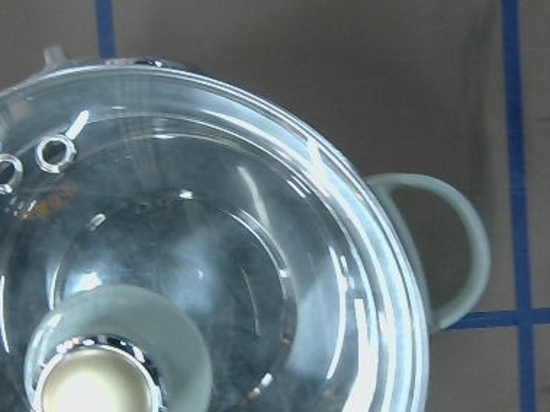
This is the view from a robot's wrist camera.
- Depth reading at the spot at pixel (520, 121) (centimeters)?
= 41.3
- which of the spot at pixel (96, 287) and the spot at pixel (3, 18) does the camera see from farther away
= spot at pixel (3, 18)
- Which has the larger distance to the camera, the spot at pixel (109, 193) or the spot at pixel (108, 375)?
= spot at pixel (109, 193)
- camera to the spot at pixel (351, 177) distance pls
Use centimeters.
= 27.2
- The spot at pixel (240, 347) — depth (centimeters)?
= 34.6
